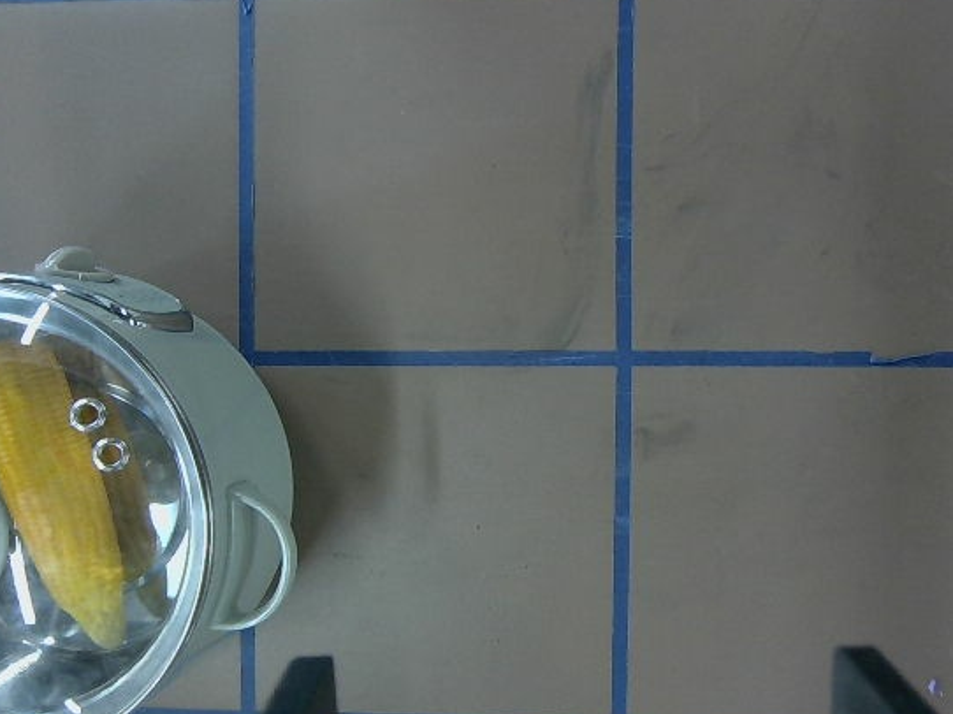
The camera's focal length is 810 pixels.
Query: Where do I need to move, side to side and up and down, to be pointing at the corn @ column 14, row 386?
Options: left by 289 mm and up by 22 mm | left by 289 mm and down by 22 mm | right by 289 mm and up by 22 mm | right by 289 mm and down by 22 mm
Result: left by 289 mm and up by 22 mm
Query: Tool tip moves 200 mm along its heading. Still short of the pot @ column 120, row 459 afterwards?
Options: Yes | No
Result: Yes
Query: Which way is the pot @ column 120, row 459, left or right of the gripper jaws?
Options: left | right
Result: left
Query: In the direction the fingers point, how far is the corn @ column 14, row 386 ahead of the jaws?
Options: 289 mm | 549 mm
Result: 289 mm
